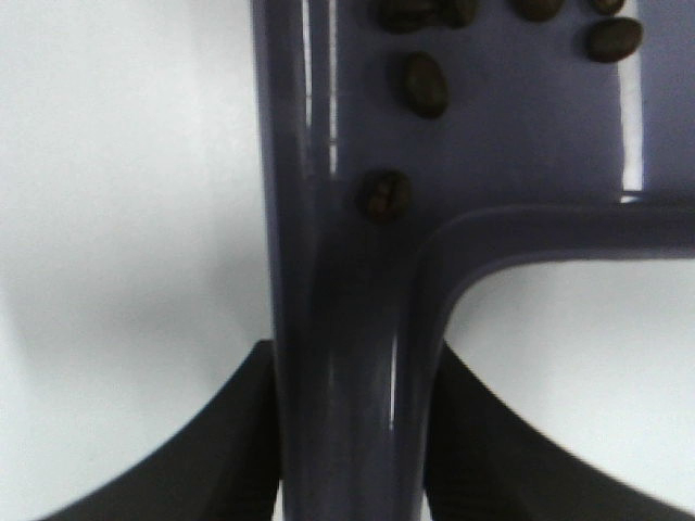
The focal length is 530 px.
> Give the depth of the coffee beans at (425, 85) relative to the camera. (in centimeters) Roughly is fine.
10 centimeters
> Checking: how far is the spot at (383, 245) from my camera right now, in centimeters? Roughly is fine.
11 centimeters
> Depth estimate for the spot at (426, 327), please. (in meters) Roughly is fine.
0.12 meters
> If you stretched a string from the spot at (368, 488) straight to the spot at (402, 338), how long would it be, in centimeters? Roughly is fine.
4 centimeters
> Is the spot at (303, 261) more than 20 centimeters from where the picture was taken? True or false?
false
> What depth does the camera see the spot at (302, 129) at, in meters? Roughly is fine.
0.11 meters
